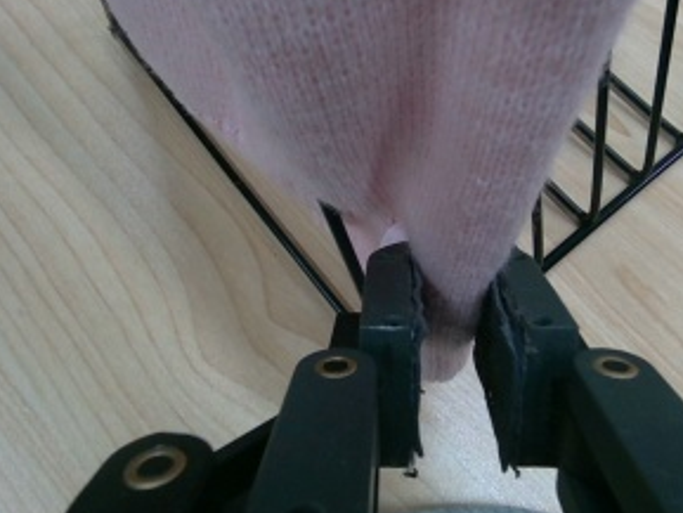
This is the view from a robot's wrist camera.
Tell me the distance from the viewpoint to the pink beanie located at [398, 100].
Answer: 81 mm.
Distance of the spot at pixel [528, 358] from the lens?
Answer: 72 mm.
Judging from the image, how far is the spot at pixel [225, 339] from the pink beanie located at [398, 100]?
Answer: 118 mm.
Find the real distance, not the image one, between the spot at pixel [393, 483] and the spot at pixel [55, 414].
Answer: 106 mm.
